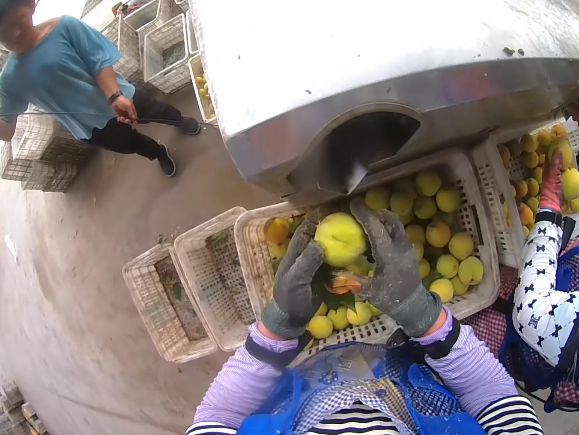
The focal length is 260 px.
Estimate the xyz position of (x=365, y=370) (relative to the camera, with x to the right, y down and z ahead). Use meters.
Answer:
(0.111, 0.228, 0.332)

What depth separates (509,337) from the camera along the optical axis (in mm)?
346

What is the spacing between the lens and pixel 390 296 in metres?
0.273

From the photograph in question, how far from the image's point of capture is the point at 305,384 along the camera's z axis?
0.346 meters

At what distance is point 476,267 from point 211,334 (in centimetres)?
101.2

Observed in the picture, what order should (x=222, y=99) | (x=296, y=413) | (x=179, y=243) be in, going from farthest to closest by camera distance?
(x=179, y=243) > (x=296, y=413) > (x=222, y=99)

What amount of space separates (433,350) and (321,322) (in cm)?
33.4

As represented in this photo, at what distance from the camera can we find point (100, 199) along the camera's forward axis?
5.985ft

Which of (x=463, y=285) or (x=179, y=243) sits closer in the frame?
(x=463, y=285)

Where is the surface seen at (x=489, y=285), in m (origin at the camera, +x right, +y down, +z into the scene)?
(0.447, 0.150, 0.449)

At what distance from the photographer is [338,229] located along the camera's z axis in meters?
0.291

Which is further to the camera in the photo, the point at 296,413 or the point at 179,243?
the point at 179,243

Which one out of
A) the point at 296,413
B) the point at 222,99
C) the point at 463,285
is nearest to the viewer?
the point at 222,99

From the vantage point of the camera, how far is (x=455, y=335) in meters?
0.266

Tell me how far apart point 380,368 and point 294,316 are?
0.173 metres

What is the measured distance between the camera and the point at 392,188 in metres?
0.598

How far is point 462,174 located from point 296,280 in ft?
1.553

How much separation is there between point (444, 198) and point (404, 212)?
0.108 m

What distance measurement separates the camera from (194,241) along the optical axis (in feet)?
3.893

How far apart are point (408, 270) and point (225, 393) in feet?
0.972

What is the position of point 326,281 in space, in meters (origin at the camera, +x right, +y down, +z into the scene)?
(0.047, 0.082, 0.329)

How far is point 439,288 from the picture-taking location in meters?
0.518
